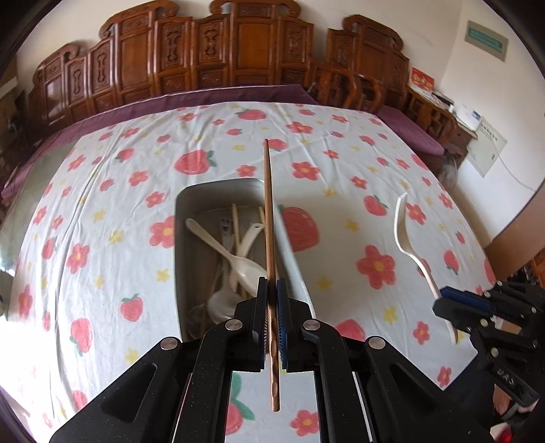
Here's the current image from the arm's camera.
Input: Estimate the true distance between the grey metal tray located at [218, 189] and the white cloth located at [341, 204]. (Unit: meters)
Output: 0.198 m.
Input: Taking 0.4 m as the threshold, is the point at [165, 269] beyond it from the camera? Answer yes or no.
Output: No.
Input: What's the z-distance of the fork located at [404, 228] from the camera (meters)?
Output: 0.144 m.
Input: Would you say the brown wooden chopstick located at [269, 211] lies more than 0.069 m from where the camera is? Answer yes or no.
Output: Yes.
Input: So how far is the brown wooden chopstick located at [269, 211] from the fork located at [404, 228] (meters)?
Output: 0.108 m.
